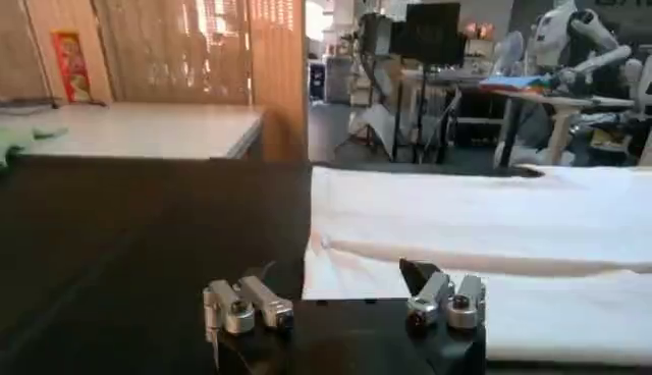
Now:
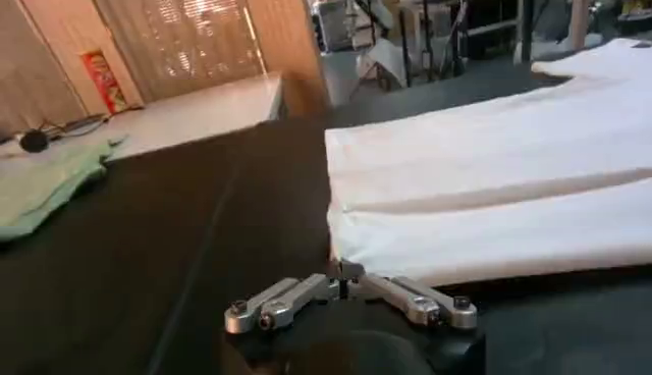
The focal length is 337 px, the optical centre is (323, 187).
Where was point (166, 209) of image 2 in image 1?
[38, 241]
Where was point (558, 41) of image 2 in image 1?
[538, 149]
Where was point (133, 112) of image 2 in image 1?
[91, 106]
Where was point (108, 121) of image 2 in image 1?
[58, 109]
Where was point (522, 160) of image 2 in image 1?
[508, 302]
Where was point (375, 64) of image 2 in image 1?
[366, 126]
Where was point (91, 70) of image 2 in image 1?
[58, 51]
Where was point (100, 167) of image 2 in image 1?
[2, 160]
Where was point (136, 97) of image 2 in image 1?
[105, 91]
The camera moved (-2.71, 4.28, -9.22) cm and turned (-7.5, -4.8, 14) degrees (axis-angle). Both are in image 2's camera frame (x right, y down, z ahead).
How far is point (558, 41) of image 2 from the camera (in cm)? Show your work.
Same point in image 1: (538, 149)
Lens distortion: small
Without the rotation = (538, 149) rotated by (7.5, 4.8, -14) degrees = (565, 40)
Disparity in x = 565 - 558 = 7 px, too small to triangulate
Estimated depth: about 249.2 cm
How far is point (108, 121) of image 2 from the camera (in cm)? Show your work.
Same point in image 1: (58, 109)
Lens distortion: small
Without the rotation = (58, 109) rotated by (7.5, 4.8, -14) degrees = (79, 130)
Disparity in x = 79 - 108 = -29 px
Pixels from centre = 79 - 323 = -244 px
Depth = (focal length * move right - pixels from centre * move ahead) / disparity = (337 * (-2.71) - (-244) * (-9.22)) / (-29) = (-913.27 - 2249.68) / (-29) = -3162.95 / (-29) = 109.1 cm
